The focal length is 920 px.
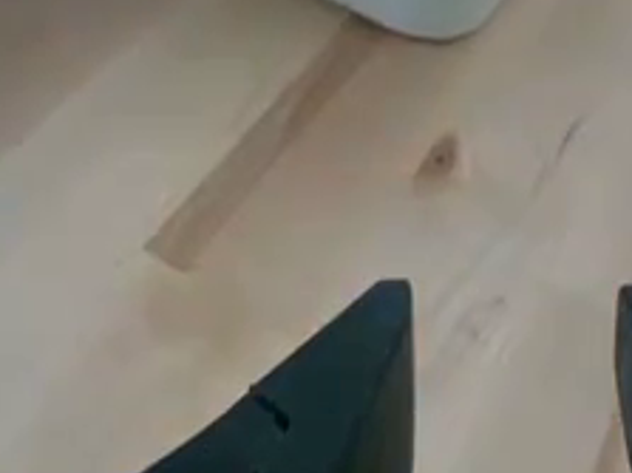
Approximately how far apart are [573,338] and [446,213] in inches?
2.02

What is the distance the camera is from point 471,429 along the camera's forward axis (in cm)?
22.8

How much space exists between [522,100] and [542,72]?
1.9 centimetres

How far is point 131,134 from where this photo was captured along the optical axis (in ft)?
0.874

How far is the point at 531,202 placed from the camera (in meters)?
0.275

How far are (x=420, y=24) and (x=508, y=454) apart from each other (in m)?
0.137

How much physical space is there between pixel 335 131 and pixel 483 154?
0.047 m

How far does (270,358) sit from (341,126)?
0.082 metres

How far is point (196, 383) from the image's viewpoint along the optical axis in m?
0.225

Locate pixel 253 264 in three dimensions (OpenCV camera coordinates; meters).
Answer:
(-0.015, 0.007, 0.246)

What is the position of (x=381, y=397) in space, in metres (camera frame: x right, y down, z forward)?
(0.006, 0.014, 0.080)

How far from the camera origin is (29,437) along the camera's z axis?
213 millimetres

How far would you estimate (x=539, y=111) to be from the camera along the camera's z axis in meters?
0.301

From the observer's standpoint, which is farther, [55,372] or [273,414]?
[55,372]

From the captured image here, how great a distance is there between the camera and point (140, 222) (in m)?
0.249

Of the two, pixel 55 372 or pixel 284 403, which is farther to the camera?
pixel 55 372

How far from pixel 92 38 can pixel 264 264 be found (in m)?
0.095

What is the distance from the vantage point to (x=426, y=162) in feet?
0.911

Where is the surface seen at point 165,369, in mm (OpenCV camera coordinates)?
(-34, 31, 226)

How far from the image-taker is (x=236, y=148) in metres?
0.269
